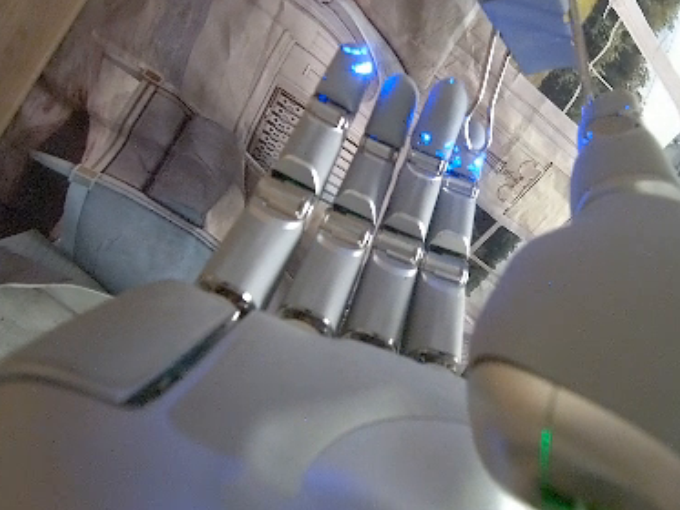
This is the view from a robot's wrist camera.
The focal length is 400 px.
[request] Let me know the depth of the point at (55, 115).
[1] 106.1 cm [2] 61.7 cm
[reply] [2] 61.7 cm
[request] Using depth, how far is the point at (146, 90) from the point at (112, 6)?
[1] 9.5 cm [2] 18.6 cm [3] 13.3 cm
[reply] [1] 9.5 cm
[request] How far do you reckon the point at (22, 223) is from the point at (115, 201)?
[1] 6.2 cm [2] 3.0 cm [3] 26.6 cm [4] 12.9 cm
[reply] [4] 12.9 cm
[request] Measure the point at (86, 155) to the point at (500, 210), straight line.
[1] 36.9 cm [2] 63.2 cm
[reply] [2] 63.2 cm
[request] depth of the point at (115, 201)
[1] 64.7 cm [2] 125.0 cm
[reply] [1] 64.7 cm
